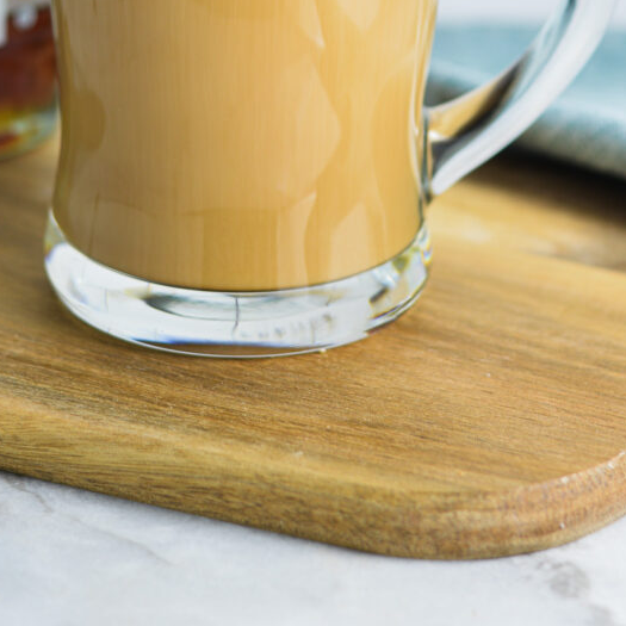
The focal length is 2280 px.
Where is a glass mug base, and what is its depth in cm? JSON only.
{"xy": [235, 308], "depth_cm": 47.1}
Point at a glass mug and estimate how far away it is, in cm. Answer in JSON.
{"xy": [276, 24], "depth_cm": 45.4}
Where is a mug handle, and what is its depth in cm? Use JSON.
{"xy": [581, 0], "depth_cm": 48.8}
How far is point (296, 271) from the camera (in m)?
0.472
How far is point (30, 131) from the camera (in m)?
0.574
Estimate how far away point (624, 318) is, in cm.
48.9
